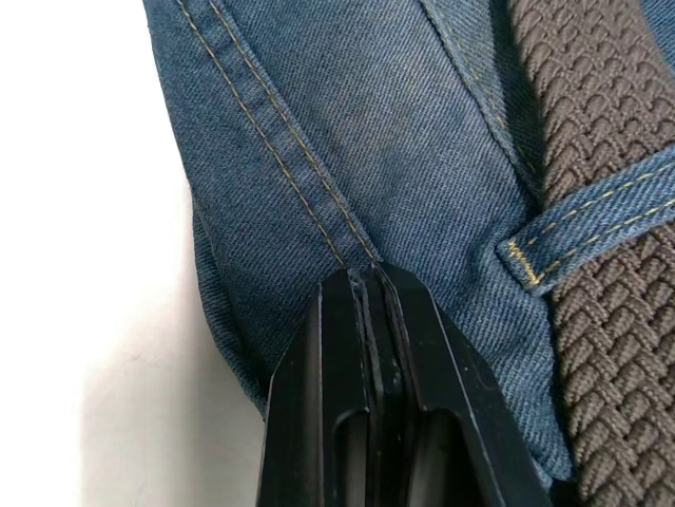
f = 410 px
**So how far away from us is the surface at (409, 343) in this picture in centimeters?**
6.4

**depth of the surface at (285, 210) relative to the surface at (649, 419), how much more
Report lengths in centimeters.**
2.7

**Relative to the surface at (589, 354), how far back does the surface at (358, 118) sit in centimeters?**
2.3

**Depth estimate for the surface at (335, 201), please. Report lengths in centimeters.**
10.2

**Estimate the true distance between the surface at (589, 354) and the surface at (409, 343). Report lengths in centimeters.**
4.4

